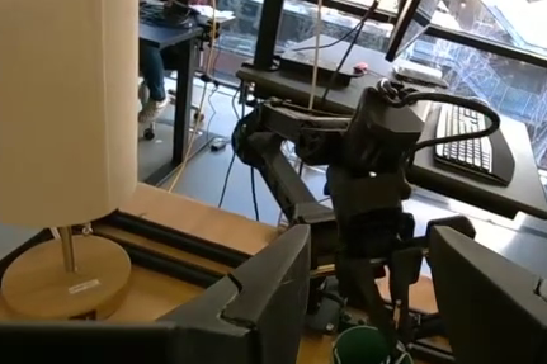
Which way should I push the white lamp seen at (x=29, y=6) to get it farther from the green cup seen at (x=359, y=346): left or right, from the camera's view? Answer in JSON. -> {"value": "left"}
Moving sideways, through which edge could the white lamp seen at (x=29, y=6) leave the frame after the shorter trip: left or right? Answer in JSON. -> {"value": "left"}
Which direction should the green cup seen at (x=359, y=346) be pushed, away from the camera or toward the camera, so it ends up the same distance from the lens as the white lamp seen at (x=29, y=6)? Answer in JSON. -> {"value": "toward the camera"}
